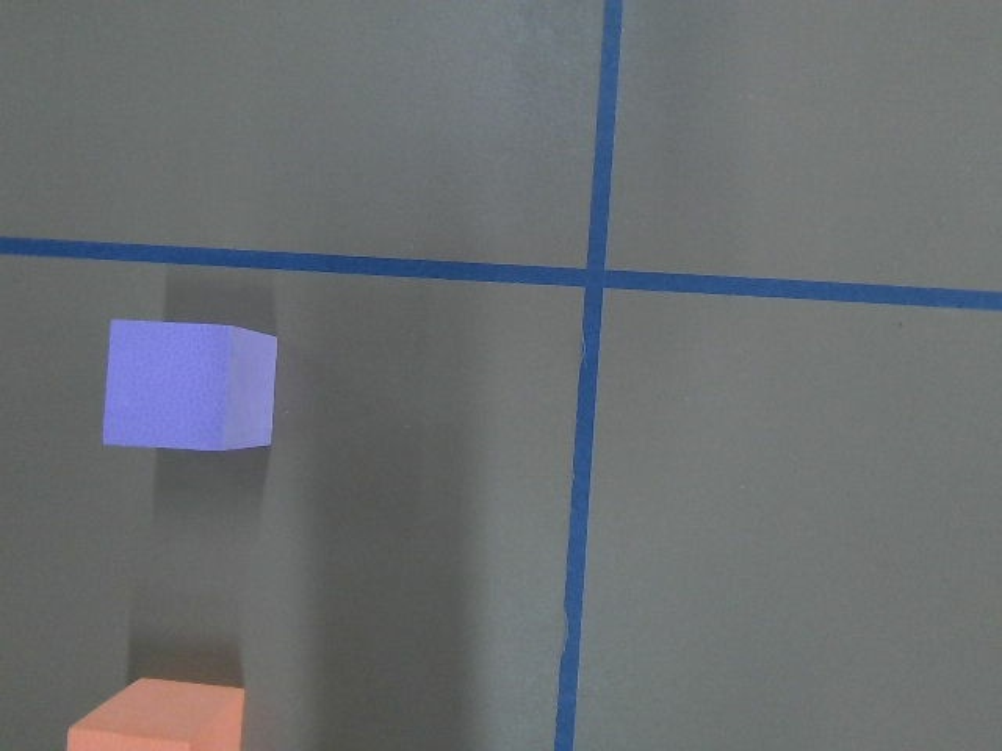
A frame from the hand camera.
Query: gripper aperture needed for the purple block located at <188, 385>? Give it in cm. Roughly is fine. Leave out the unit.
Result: 8
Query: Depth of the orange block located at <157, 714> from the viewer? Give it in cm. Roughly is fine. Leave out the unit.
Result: 36
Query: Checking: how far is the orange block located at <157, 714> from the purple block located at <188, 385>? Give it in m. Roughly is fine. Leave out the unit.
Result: 0.17
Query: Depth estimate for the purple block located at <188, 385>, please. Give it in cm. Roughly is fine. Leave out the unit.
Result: 35
